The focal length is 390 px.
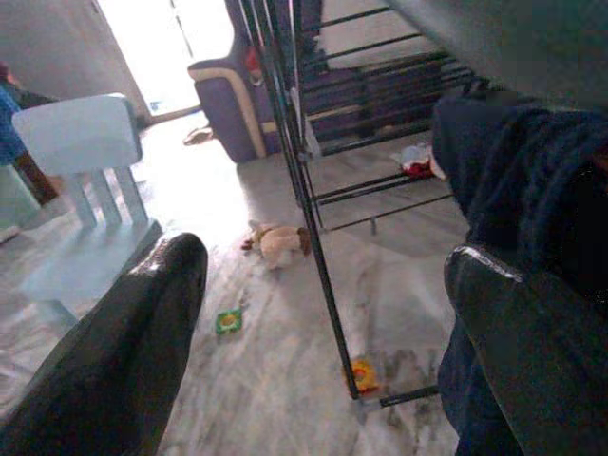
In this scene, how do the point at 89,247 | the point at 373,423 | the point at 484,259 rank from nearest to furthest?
the point at 484,259 → the point at 373,423 → the point at 89,247

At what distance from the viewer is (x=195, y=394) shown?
88.5 centimetres

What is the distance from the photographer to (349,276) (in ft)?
3.51

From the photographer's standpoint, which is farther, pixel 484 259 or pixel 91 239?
pixel 91 239

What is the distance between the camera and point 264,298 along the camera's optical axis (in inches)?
42.10

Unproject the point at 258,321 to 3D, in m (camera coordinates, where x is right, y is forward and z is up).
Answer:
(-0.124, 1.012, -0.245)

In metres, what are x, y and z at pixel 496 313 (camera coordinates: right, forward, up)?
(0.040, 0.081, -0.018)

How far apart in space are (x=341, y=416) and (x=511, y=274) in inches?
31.67

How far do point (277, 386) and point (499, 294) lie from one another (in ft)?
2.83

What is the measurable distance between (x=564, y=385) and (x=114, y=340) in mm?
73

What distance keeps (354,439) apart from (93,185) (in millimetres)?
845

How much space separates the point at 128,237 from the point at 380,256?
2.215 ft

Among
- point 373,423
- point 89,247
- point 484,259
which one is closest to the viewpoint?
point 484,259

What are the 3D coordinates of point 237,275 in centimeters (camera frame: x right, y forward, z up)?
(-20.9, 116.2, -14.3)

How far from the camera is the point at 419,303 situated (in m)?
0.96

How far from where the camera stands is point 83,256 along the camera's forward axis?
92.9 cm

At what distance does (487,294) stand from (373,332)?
0.88m

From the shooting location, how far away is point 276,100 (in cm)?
60.7

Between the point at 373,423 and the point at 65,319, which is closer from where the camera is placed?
the point at 373,423

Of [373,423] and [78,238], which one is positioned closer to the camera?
[373,423]

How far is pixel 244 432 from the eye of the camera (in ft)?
2.62

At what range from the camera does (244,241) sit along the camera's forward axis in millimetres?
1271

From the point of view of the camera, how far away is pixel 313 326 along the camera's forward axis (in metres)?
0.97
